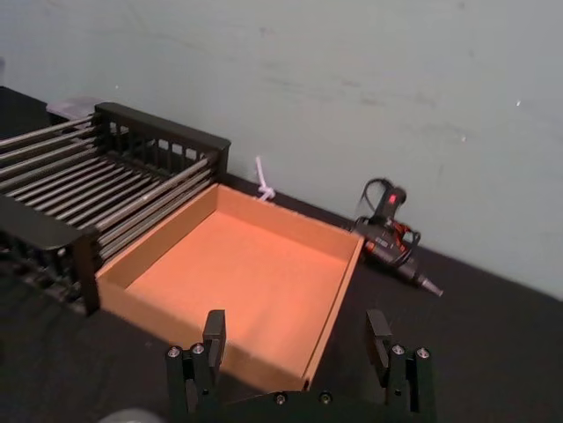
I'm trying to figure out if the brown box at (339, 292) or the spot at pixel (253, 85) is closer to the camera. Which? Answer: Pretty sure it's the brown box at (339, 292).
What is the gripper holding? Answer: Nothing, it's empty.
Need depth of the spot at pixel (519, 50) from the camera. Roughly is fine. Answer: That's 35 cm.
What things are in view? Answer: There is an orange-brown open box, a black rack with metal rods, a drill-like power tool with a cord, and a small white knotted item on a dark surface by a pale wall.
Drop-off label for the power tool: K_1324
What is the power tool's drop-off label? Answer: The power tool's drop-off label is K_1324.
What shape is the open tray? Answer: The open tray is rectangular with low sides.
